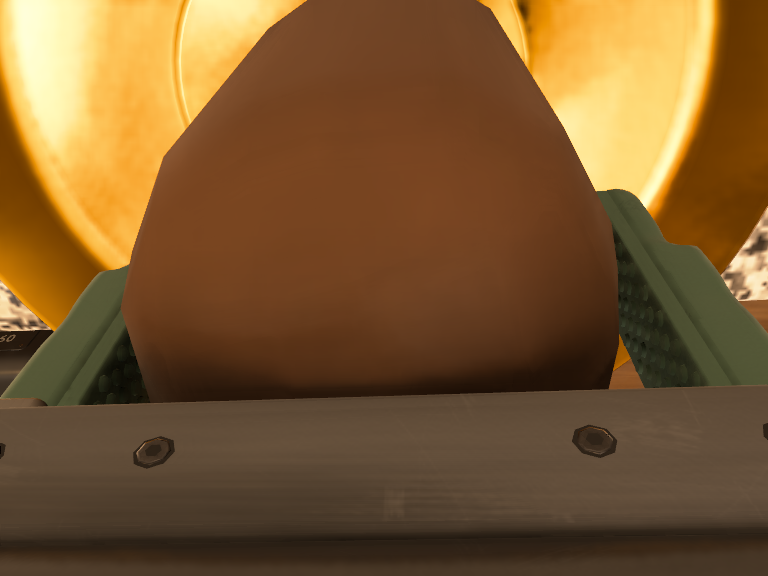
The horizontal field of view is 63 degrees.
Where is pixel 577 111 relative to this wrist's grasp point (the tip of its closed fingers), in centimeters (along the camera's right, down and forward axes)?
(8.0, -6.2, 10.5)

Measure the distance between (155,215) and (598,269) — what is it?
67 mm

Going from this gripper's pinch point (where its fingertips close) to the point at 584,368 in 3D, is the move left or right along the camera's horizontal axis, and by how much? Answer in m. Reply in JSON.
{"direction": "right", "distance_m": 0.027}

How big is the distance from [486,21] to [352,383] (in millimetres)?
112

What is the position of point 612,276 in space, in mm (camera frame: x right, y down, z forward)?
(36, -2, 100)

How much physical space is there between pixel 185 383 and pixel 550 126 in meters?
0.068

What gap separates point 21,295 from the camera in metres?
0.279

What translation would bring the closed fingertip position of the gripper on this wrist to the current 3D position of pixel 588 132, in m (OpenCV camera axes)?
(0.086, -0.054, 0.109)

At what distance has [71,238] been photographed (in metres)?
0.292

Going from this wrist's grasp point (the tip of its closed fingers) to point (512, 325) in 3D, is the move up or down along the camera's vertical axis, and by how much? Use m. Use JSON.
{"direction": "down", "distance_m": 0.019}

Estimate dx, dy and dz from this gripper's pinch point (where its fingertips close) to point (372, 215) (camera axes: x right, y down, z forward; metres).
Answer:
(-0.004, 0.004, -0.082)

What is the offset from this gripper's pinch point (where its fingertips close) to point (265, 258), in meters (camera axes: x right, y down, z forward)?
(-0.018, 0.010, -0.081)

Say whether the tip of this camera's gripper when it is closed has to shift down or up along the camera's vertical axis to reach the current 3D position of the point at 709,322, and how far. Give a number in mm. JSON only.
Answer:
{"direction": "down", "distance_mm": 20}

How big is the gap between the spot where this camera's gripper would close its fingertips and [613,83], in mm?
151

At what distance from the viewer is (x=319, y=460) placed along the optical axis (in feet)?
0.231

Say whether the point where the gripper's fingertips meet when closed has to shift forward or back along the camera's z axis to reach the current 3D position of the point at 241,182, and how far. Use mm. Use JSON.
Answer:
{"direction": "back", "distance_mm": 78}

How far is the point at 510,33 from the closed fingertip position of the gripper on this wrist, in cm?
13.8

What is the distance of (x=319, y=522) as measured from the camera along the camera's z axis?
6.3 centimetres

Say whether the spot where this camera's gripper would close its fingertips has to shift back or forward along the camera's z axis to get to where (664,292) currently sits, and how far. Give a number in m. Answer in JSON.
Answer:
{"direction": "back", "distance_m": 0.047}

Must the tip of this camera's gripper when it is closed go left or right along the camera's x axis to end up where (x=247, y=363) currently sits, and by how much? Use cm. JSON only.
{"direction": "left", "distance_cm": 2.1}
